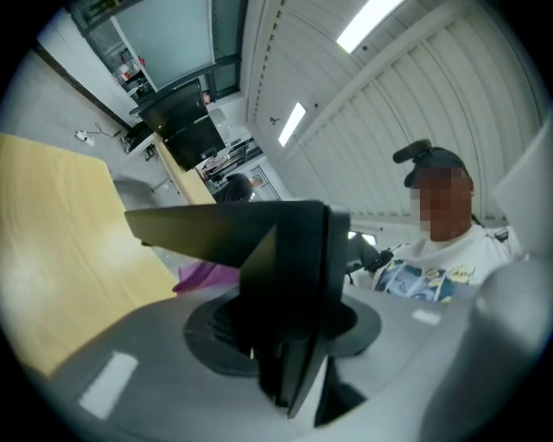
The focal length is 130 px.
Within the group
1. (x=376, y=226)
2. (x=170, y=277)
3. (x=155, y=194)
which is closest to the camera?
(x=170, y=277)

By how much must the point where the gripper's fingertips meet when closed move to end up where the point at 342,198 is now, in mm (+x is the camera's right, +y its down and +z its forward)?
(1347, -436, 2414)

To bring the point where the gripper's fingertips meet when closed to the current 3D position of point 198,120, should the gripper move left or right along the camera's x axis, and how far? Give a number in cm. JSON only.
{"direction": "left", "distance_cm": 68.9}

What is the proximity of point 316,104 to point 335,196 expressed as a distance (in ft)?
5.907

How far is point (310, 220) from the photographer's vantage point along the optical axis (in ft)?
0.225

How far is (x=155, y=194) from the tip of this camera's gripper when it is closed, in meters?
2.347

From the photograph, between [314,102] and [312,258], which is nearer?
[312,258]

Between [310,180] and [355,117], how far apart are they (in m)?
1.906

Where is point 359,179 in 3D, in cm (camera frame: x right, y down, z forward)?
(134.1, -61.5, 189.3)

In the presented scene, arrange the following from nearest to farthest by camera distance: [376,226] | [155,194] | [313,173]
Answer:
[155,194]
[376,226]
[313,173]

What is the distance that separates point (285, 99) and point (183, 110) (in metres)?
2.180

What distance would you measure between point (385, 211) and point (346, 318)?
2377mm

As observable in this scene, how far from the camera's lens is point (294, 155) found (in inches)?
119.67

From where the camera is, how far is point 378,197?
1.743 m

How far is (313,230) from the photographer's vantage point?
6.8 centimetres

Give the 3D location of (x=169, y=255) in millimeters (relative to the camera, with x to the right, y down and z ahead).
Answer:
(-1176, 415, 1165)

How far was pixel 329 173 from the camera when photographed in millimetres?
2407

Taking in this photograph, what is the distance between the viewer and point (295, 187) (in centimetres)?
402.1

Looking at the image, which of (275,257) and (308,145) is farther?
(308,145)

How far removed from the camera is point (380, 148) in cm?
127.7

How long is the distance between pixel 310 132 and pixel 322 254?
2.501 meters

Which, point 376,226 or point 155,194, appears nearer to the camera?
point 155,194

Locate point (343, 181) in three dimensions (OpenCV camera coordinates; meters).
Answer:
(1.230, -0.664, 2.228)

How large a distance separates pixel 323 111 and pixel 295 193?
2840 mm

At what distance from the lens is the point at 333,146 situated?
1.911 meters

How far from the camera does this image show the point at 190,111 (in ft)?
2.405

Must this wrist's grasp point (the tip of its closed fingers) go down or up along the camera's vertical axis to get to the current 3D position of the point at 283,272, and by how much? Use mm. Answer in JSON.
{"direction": "up", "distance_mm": 22}
